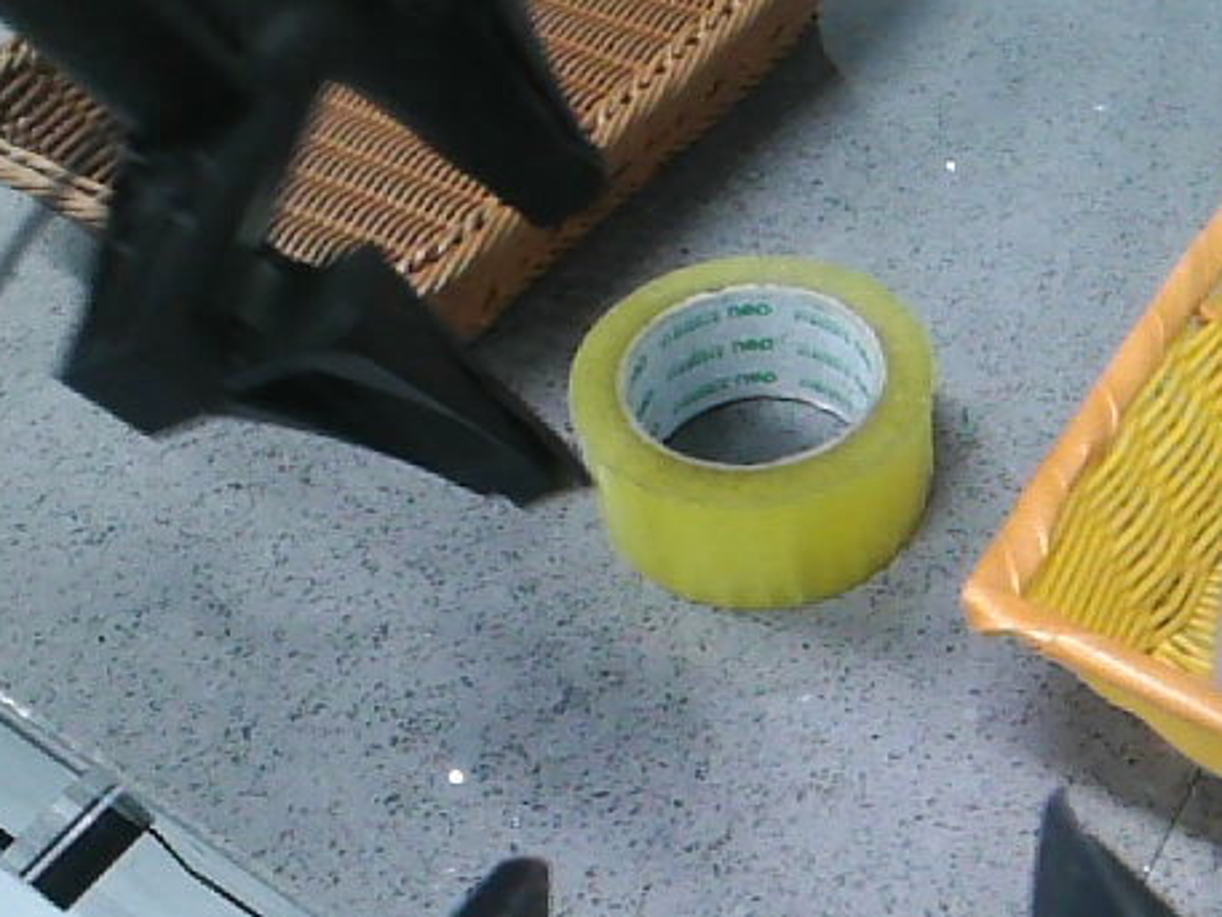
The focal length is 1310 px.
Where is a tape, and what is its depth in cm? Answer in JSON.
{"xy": [784, 533], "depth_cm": 37.7}
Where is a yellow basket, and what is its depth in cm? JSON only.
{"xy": [1105, 562], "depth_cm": 34.3}
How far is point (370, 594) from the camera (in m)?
0.42
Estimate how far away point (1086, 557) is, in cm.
33.6
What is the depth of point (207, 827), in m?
0.37
